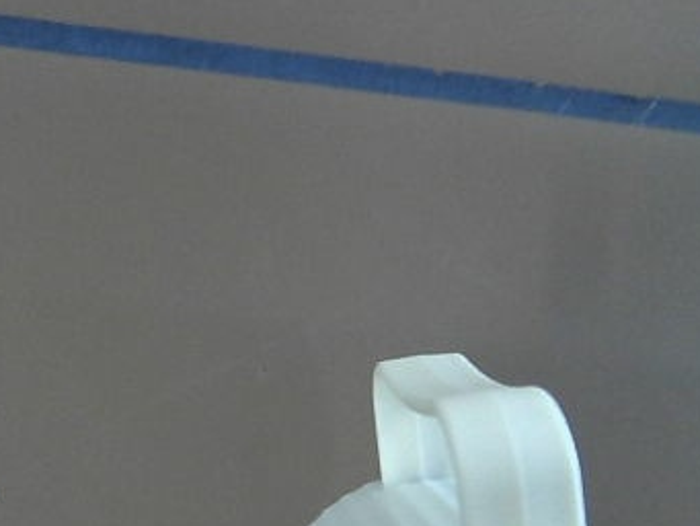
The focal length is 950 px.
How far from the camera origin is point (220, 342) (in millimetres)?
315

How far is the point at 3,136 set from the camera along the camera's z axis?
1.010ft

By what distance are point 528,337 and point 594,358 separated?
0.02m

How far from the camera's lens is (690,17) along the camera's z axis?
34.9 cm

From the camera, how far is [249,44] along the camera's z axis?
324 millimetres

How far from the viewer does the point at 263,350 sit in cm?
31.7

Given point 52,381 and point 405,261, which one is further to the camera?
point 405,261

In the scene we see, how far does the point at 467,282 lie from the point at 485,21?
89 millimetres

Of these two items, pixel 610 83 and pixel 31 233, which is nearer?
pixel 31 233

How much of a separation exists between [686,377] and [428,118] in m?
0.12

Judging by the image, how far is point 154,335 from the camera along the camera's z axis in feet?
1.02

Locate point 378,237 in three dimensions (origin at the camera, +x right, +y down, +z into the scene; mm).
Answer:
(9, -9, 326)

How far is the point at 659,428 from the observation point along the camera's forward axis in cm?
33.7

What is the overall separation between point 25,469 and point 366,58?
0.585ft

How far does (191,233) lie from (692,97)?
0.584 feet

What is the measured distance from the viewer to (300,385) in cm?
31.8

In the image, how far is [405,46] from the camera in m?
0.33

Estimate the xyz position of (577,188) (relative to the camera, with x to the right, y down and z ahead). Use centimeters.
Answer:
(7.7, -2.5, 33.8)

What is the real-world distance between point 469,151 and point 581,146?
0.128 ft

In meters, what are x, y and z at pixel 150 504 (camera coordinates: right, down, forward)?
(-0.065, 0.080, 0.307)

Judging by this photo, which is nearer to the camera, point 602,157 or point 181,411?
point 181,411
